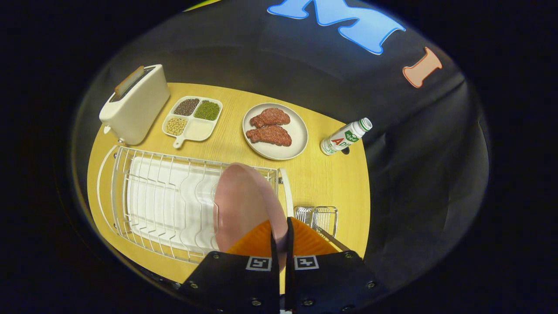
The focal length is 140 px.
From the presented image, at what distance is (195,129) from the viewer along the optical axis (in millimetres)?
320

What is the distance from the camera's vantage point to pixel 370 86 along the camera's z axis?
0.367 meters

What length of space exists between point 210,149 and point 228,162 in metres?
0.062

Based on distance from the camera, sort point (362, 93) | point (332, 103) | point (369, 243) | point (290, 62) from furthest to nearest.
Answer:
point (369, 243) > point (332, 103) > point (362, 93) > point (290, 62)

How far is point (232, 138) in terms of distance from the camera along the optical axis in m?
0.365

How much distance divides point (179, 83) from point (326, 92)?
0.562 metres

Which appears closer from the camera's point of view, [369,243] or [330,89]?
[330,89]

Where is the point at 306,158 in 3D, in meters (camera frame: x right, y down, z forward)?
(0.071, -0.015, 0.439)

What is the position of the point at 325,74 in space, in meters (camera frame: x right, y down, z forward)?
(0.136, -0.325, 0.360)

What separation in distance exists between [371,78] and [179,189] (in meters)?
0.669

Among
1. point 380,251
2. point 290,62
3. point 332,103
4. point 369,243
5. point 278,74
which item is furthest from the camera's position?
point 369,243

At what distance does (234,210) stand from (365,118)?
15.08 inches

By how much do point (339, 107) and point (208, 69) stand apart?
524 millimetres

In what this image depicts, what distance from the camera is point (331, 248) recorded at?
0.258 ft

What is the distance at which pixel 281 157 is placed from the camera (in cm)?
39.0

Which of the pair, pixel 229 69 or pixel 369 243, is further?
pixel 369 243

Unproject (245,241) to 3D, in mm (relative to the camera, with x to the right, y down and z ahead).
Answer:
(-29, 69, 91)

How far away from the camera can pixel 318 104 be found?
509 millimetres

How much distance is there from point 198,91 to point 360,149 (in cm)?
70.8

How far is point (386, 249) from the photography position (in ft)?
1.733

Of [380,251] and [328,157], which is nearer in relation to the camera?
[328,157]

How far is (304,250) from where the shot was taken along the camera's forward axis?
0.080m

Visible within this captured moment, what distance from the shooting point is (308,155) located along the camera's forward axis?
1.463ft
